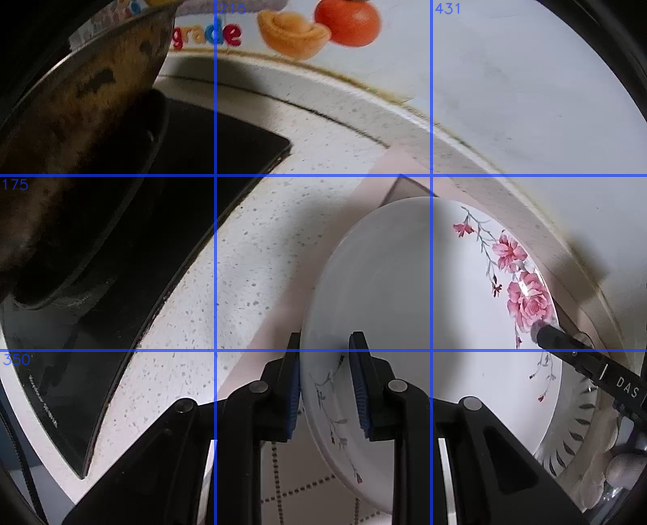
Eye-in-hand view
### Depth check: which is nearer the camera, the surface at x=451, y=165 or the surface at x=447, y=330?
Of the surface at x=451, y=165 and the surface at x=447, y=330, the camera is closer to the surface at x=447, y=330.

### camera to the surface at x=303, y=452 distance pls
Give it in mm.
The distance between the lens and the surface at x=303, y=452 is 132 mm.

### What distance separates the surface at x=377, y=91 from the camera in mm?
The distance from the camera to the surface at x=377, y=91 is 182 mm.

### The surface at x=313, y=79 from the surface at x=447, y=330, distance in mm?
Straight-line distance, the surface at x=313, y=79 to the surface at x=447, y=330: 250 mm.

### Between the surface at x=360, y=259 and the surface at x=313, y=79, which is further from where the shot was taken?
Of the pair the surface at x=313, y=79 and the surface at x=360, y=259, the one farther out is the surface at x=313, y=79.

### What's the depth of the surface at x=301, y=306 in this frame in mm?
The distance from the camera to the surface at x=301, y=306 is 161 mm.

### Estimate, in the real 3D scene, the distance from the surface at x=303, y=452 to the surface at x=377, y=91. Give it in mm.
A straight line from the surface at x=303, y=452 to the surface at x=377, y=91 would be 298 mm long.

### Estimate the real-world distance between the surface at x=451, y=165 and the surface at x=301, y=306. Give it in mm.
From the surface at x=451, y=165 to the surface at x=301, y=306 it is 190 mm.

